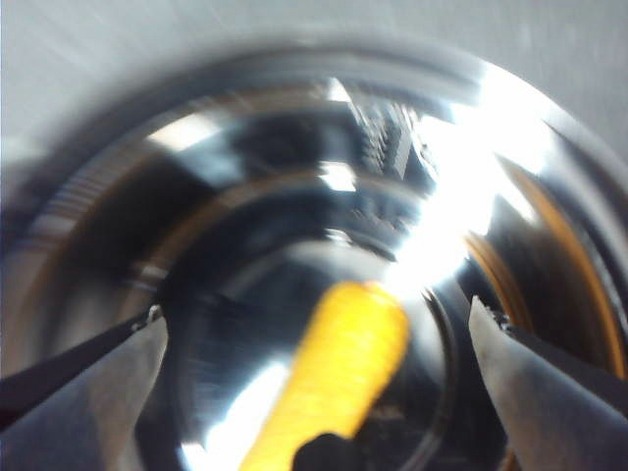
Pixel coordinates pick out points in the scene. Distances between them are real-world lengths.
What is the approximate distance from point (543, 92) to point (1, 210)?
0.320 metres

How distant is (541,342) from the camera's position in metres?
0.110

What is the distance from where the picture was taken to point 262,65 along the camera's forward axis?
171mm

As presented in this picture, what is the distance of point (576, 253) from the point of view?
6.03 inches

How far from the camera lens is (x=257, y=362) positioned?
226 millimetres

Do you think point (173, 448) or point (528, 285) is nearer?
point (528, 285)

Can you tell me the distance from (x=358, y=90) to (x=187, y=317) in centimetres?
13.9

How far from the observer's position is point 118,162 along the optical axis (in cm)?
17.3

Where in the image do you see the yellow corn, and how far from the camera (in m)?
(339, 384), 0.172 m

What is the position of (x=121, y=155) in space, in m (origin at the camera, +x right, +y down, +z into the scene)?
(-0.078, -0.030, 0.172)

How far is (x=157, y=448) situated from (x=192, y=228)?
0.341 feet

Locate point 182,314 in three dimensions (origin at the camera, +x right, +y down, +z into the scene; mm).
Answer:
(-70, 41, 223)

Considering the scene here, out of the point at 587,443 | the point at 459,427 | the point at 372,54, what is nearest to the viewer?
the point at 587,443

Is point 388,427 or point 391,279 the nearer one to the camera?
point 388,427

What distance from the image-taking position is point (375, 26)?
34.0cm

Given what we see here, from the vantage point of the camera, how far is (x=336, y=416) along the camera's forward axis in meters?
0.170

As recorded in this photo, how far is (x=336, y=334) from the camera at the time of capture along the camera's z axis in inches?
7.03
